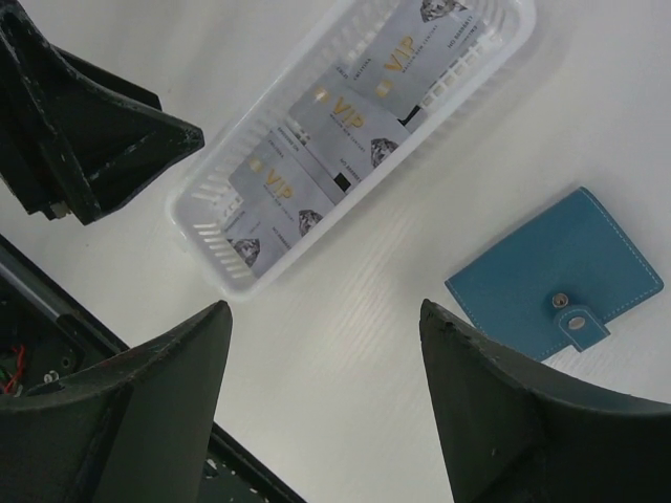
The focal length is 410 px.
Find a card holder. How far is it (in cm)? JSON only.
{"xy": [543, 292], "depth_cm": 25.6}
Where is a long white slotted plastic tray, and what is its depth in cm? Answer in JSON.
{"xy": [203, 201], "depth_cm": 33.4}
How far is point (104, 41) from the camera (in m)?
0.374
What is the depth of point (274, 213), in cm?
32.2
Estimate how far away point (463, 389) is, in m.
0.101
